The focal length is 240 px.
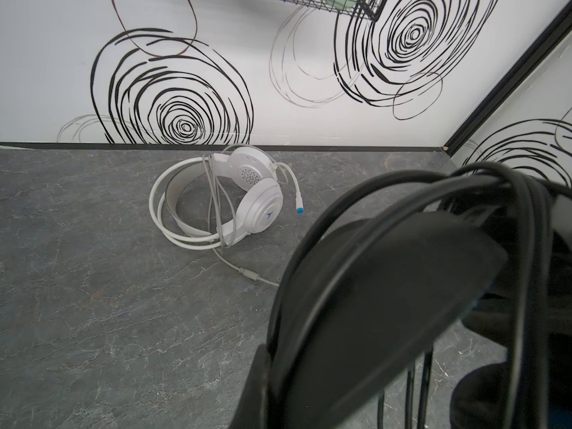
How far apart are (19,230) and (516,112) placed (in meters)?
1.045

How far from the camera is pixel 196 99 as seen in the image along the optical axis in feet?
1.622

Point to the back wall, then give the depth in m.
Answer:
[48, 74], 0.404 m

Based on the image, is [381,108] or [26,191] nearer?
[26,191]

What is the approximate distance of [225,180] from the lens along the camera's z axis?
495 mm

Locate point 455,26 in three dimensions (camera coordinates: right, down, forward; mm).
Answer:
(338, -350, 496)

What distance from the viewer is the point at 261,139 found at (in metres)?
0.598

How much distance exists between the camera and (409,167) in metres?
0.645

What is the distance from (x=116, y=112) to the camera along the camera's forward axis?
18.69 inches

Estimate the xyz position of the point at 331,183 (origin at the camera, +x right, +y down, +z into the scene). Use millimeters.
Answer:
(102, -65, 552)

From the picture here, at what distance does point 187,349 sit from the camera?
319mm

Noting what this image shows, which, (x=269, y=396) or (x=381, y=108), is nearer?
(x=269, y=396)

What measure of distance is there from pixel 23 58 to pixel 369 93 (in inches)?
25.83

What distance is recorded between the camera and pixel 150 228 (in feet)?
1.323

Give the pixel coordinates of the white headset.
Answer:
(220, 200)

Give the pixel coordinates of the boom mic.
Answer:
(300, 205)

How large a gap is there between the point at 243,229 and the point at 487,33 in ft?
2.067

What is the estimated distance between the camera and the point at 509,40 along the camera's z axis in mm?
540

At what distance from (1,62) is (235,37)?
383 millimetres

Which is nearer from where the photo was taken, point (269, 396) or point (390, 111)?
point (269, 396)
